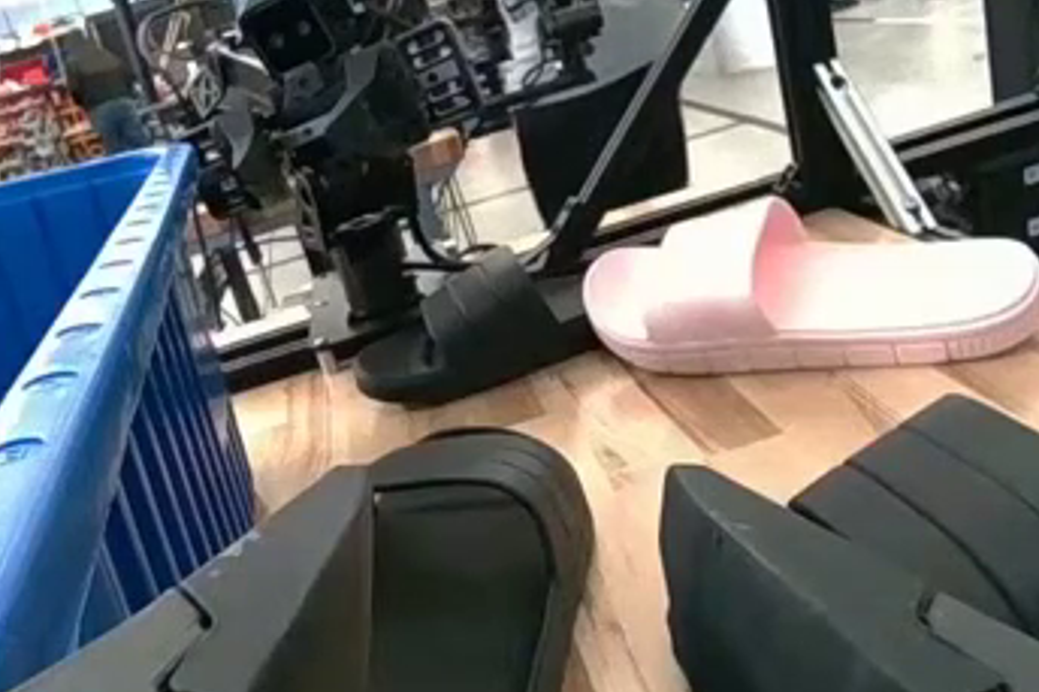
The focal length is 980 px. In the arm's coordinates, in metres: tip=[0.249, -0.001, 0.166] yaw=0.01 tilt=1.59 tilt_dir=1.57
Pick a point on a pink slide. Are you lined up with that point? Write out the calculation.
Pink slide: at (747, 297)
Spot straight below the gripper: below the picture
Error right in the picture ~ 0.117 m
Error up in the picture ~ 0.406 m
Picture right, in the arm's axes = (cos(yaw), sin(yaw)) = (cos(0.01), sin(0.01)) = (1.000, 0.010)
Picture up, in the arm's axes = (-sin(yaw), cos(yaw)) = (-0.010, 1.000)
Move = error right * picture right + error up * picture up = 0.117 * (1.000, 0.010) + 0.406 * (-0.010, 1.000) = (0.113, 0.407) m
Goal = tip + move = (0.249, -0.001) + (0.113, 0.407) = (0.362, 0.406) m
Distance to move = sqrt(0.113**2 + 0.407**2) = 0.422 m
Lined up (within 0.02 m)? 0.422 >= 0.02, so no
